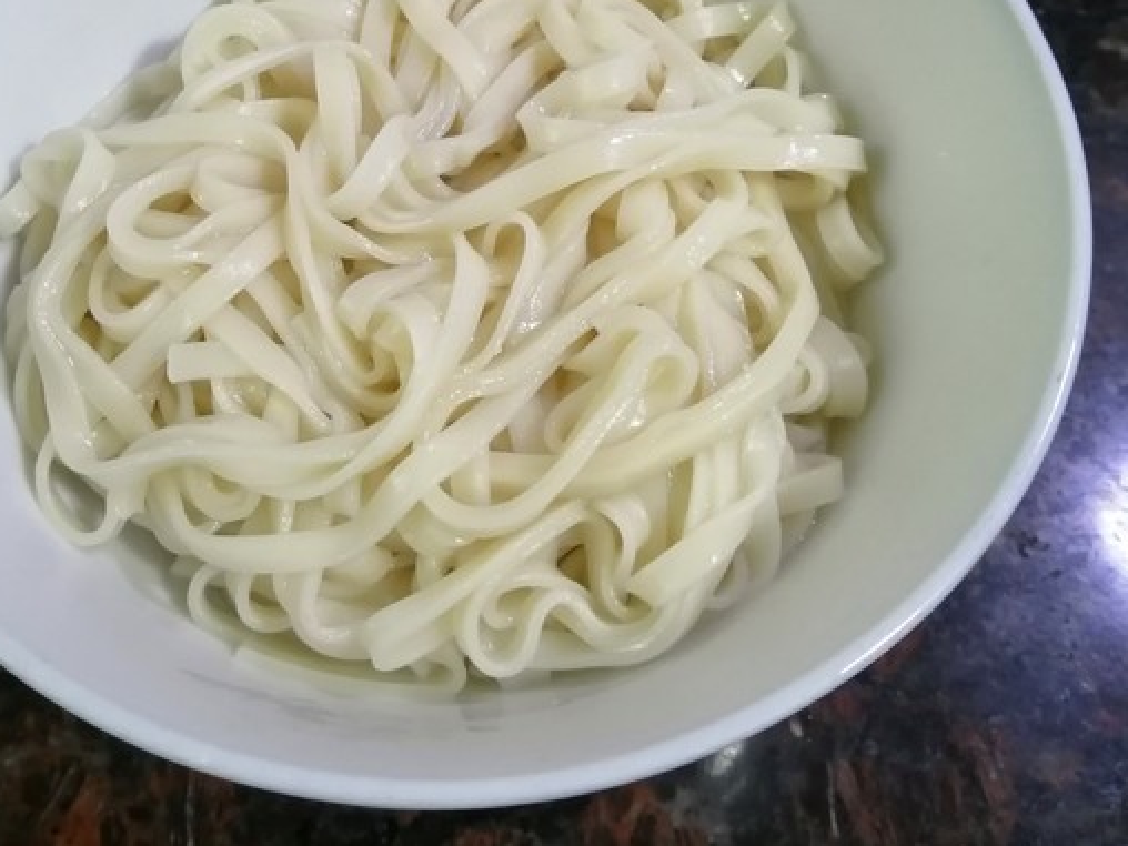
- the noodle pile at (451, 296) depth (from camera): 33 cm
